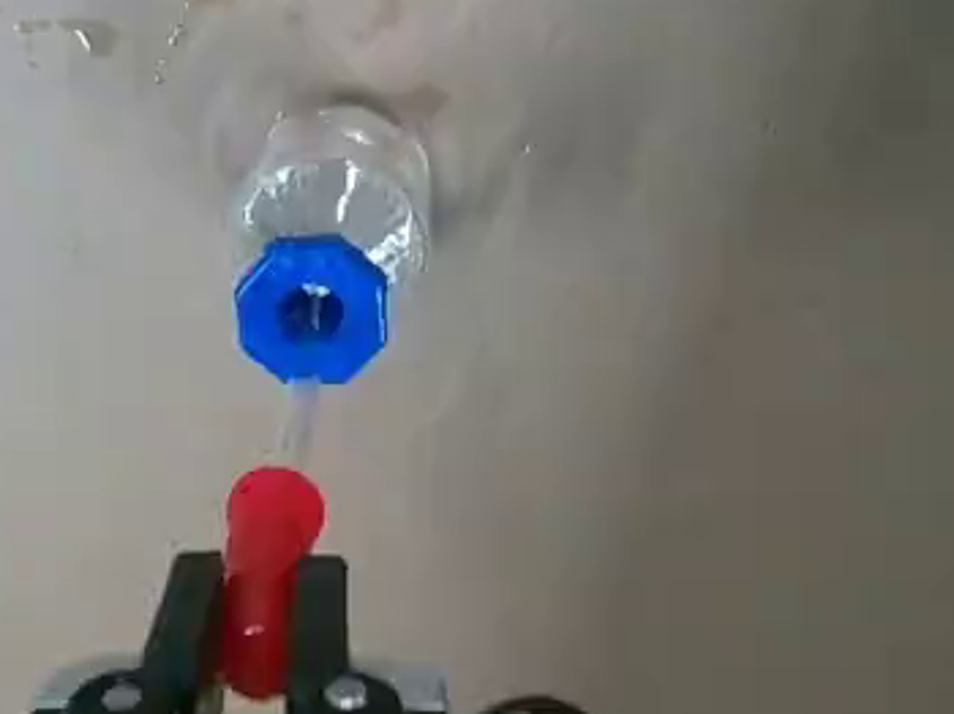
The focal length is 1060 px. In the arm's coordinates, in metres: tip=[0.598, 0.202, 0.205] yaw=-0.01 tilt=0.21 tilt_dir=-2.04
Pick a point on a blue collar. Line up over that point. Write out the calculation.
Blue collar: pixel (309, 309)
Where the gripper would land: (324, 353)
Gap right in the image: about -0.004 m
Gap up in the image: about 0.008 m
Image right, in the arm's axes = (cos(yaw), sin(yaw)) = (cos(-0.01), sin(-0.01)) = (1.000, -0.010)
Image up, in the arm's axes = (-sin(yaw), cos(yaw)) = (0.010, 1.000)
Move = gap right * image right + gap up * image up = -0.004 * (1.000, -0.010) + 0.008 * (0.010, 1.000) = (-0.004, 0.008) m
Target = tip + move = (0.598, 0.202) + (-0.004, 0.008) = (0.594, 0.210) m
Length of the move = sqrt((-0.004)^2 + 0.008^2) = 0.009 m
Lined up already (within 0.02 m)? 0.009 < 0.02, so yes
